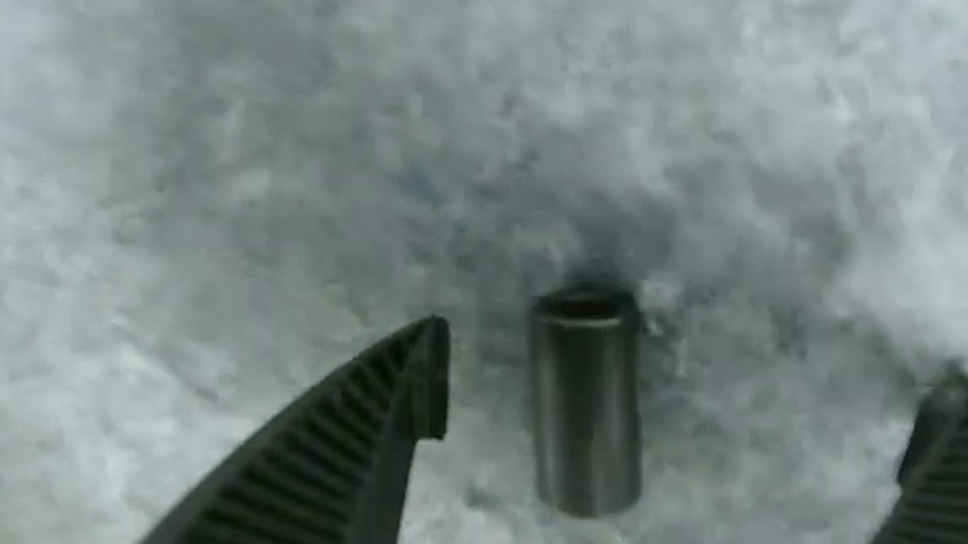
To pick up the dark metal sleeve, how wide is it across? 1.8 cm
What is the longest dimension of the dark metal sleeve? 4.0 cm
